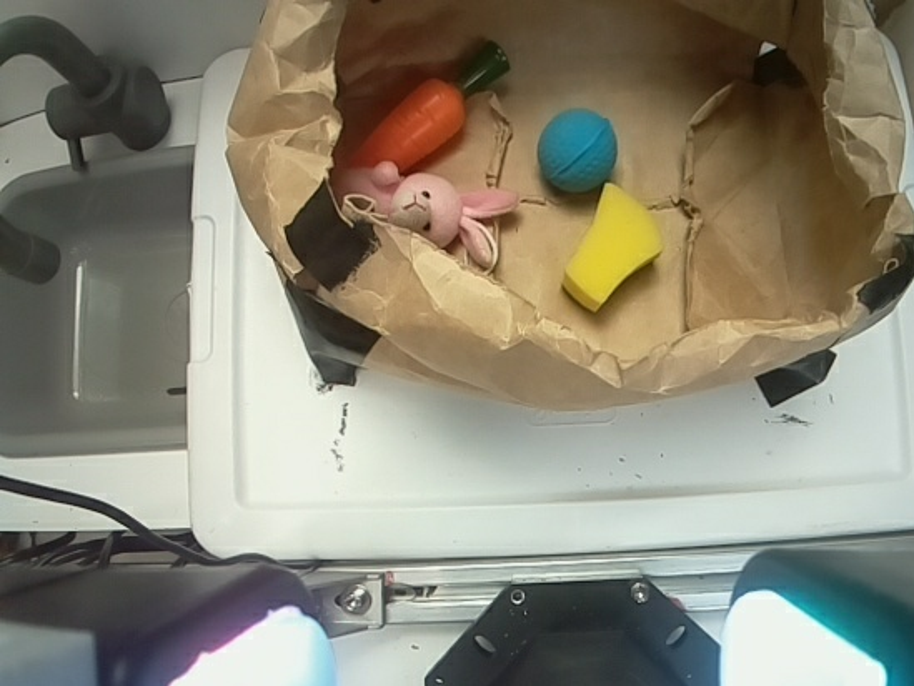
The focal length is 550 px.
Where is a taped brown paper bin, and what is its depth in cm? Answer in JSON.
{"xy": [763, 162], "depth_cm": 29.6}
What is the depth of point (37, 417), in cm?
31.3
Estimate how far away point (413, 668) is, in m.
0.29
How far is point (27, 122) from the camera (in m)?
0.33
